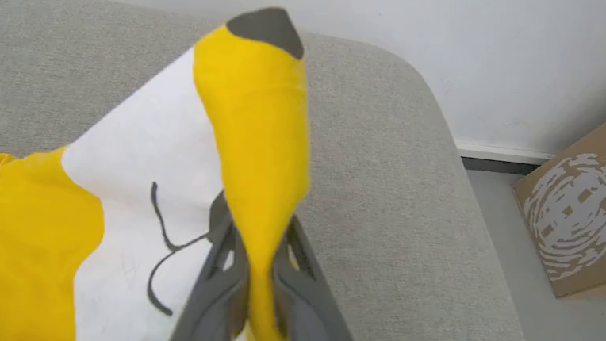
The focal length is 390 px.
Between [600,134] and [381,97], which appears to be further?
[600,134]

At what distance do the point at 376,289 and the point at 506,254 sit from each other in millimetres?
605

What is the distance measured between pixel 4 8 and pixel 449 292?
1.343 ft

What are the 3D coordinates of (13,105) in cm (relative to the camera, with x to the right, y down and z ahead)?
(-19.4, -4.4, 24.1)

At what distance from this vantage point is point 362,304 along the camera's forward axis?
0.816ft

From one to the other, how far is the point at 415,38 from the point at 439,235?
35.4 cm

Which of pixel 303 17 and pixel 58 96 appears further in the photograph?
pixel 303 17

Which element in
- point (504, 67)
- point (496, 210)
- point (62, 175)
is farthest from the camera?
point (496, 210)

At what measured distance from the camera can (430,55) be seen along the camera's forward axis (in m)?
0.592

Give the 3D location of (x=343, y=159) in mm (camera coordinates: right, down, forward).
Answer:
(30, -9, 310)

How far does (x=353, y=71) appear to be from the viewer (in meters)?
0.385

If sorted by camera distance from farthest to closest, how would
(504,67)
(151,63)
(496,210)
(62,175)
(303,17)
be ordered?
(496,210) → (504,67) → (303,17) → (151,63) → (62,175)

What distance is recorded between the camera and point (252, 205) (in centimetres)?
8.4

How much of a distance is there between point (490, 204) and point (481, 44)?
0.359 metres

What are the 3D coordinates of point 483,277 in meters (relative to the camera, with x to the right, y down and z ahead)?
(0.131, 0.078, 0.299)

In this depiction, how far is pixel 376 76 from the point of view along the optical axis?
0.394 m

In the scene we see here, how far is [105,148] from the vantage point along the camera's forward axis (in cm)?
11.4

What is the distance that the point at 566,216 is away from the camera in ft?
2.396

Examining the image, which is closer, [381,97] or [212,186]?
[212,186]

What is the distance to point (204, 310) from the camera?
2.65 inches

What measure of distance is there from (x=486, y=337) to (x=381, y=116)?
0.189 meters

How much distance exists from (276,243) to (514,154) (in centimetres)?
85.7

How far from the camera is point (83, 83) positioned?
26.9cm
